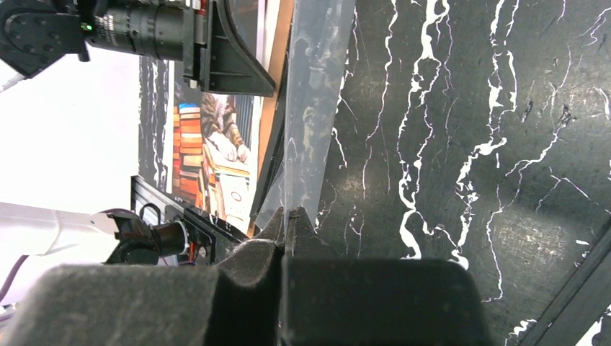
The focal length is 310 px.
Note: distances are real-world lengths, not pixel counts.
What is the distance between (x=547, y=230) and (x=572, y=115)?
8.0cm

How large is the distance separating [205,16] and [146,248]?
1.281 feet

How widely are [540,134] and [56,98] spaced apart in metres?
0.829

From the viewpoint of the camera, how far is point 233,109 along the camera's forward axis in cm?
47.4

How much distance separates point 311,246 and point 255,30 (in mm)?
402

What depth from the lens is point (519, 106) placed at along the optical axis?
225mm

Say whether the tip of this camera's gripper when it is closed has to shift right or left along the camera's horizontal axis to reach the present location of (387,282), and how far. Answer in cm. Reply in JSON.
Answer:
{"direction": "right", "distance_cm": 1.6}

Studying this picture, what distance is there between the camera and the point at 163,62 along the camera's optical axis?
64.1 centimetres

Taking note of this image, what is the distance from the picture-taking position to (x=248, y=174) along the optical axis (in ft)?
1.489

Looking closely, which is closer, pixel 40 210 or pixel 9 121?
pixel 40 210

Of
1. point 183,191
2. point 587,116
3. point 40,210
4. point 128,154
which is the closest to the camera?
point 587,116

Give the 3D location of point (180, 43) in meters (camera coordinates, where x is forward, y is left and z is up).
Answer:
(0.324, 0.131, 0.138)

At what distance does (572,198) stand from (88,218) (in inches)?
22.57

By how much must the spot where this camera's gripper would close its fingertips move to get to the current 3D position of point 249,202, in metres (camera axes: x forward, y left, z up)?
(0.304, 0.074, -0.021)

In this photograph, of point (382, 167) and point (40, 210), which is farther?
point (40, 210)

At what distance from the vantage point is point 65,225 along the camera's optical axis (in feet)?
1.410

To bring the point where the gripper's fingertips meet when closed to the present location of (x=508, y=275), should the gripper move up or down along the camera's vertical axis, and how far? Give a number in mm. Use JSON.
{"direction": "down", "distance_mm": 58}

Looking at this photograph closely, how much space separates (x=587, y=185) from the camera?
0.662 feet

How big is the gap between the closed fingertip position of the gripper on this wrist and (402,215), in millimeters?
177

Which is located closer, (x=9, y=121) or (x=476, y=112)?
(x=476, y=112)

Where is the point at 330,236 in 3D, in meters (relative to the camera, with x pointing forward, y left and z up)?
(0.358, -0.028, -0.069)

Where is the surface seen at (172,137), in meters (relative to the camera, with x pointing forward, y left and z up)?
(0.630, 0.270, 0.079)

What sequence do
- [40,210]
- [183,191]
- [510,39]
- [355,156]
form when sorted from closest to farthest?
[510,39]
[355,156]
[40,210]
[183,191]

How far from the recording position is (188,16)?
0.308 m

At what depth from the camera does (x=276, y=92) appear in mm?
403

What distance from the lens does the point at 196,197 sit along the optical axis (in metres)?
0.569

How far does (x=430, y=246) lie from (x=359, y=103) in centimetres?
15.4
